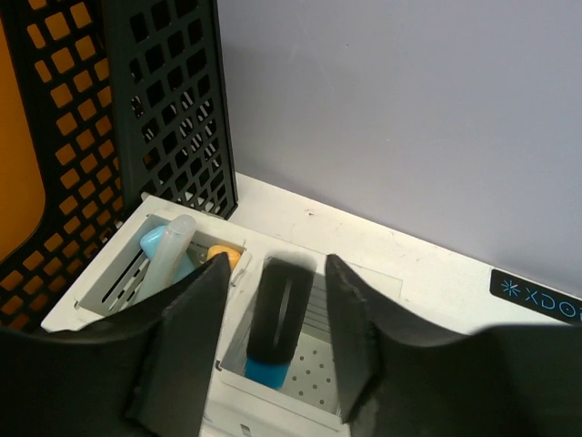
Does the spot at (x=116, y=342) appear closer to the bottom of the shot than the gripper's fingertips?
Yes.

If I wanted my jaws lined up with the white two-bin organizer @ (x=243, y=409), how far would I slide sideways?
Left 1.8 centimeters.

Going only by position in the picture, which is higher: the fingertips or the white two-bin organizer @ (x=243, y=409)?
The fingertips.

